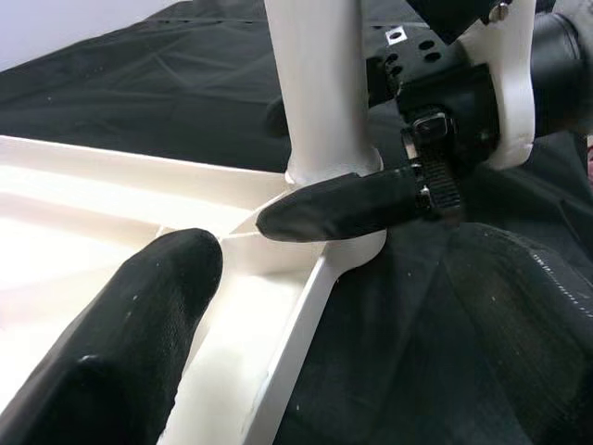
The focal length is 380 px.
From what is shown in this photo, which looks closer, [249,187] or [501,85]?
[501,85]

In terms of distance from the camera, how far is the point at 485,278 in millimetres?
80

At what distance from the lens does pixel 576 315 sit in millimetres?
59

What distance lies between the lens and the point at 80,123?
1.116 ft

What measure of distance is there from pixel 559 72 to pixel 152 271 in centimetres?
14.9

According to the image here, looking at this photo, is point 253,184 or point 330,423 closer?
point 330,423

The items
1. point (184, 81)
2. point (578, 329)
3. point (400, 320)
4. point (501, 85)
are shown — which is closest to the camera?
point (578, 329)

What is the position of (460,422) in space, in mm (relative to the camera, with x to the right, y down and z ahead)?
(61, 77, 142)

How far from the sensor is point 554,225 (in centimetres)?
19.5

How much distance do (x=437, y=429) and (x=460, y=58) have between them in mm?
136

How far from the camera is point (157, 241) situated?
0.284ft

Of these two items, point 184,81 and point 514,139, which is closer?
point 514,139

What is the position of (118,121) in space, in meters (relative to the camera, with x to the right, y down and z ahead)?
(-0.160, -0.087, 0.333)

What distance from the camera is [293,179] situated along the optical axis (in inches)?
7.23

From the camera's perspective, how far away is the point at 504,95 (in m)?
0.13

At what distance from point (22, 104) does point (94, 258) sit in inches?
11.13

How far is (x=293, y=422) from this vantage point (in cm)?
14.8

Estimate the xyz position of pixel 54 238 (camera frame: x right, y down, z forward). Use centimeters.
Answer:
(-14.6, 1.1, 22.4)

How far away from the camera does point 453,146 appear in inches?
5.58

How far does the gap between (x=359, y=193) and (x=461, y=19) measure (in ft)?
0.21

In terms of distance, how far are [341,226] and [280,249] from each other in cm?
3.7

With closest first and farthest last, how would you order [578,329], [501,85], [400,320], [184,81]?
[578,329]
[501,85]
[400,320]
[184,81]

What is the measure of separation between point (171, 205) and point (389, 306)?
13.6cm
